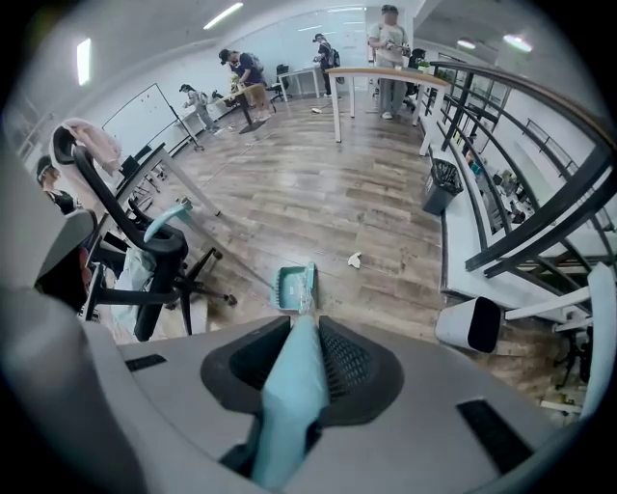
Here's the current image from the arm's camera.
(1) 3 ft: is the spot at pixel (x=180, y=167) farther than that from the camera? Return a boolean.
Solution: True
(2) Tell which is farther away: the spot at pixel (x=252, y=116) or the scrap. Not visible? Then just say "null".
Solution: The spot at pixel (x=252, y=116)
